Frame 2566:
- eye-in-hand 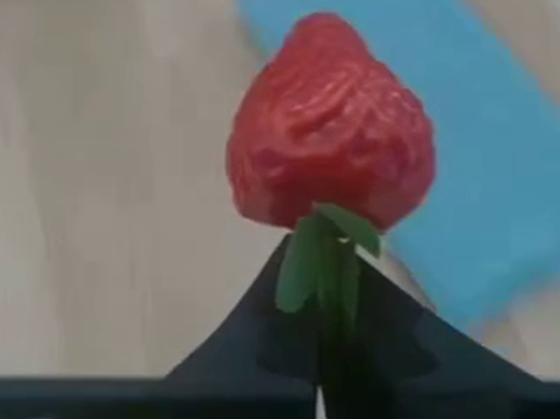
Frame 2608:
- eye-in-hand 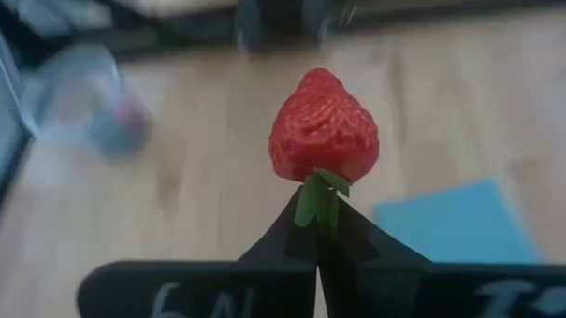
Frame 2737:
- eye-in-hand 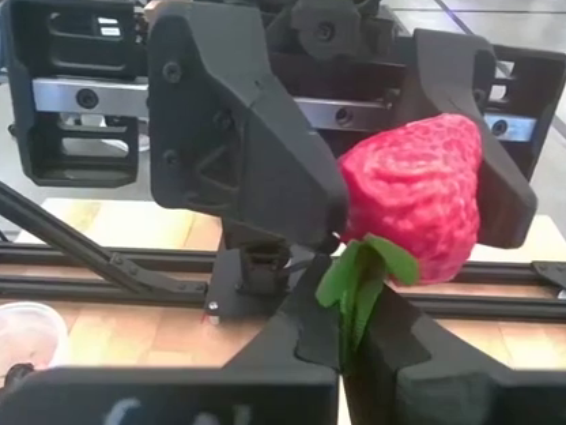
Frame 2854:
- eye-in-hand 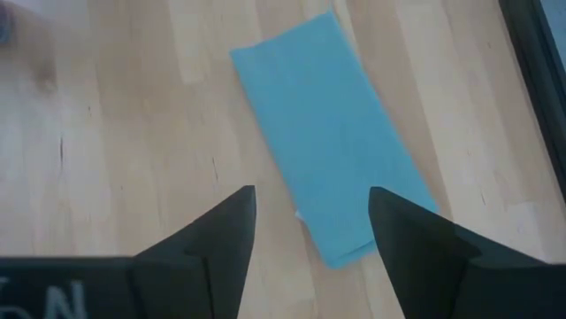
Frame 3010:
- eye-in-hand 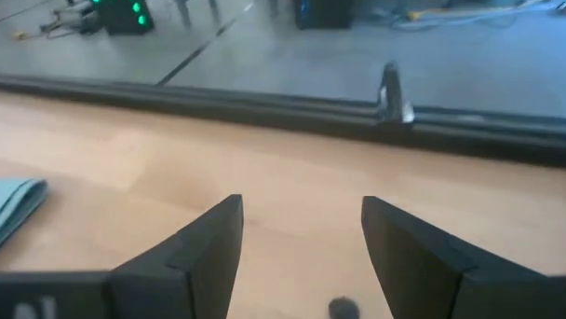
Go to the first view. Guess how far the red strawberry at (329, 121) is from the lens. 8.6 cm
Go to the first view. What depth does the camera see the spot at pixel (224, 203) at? 33.2 cm
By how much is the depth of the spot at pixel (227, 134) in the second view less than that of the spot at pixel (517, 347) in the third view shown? 10.6 cm
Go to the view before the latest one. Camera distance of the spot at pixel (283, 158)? 27.0 cm
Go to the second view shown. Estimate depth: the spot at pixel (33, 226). 34.7 cm
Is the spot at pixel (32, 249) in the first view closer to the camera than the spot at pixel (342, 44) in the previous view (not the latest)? no
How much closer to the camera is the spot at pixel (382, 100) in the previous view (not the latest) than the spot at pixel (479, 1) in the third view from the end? 401.9 cm
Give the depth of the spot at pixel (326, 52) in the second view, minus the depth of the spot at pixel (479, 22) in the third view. -345.3 cm
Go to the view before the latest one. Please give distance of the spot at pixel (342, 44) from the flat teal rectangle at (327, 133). 9.1 cm
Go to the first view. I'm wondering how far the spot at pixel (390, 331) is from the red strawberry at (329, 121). 3.1 cm
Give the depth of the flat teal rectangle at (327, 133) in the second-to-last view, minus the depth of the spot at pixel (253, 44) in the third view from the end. 15.4 cm
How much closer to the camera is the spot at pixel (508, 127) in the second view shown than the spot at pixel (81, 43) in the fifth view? 266.8 cm
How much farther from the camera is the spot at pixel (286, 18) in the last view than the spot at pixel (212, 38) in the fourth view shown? 246.0 cm
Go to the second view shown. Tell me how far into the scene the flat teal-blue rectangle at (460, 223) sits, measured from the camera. 25.8 cm
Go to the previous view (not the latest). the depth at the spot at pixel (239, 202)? 9.3 cm
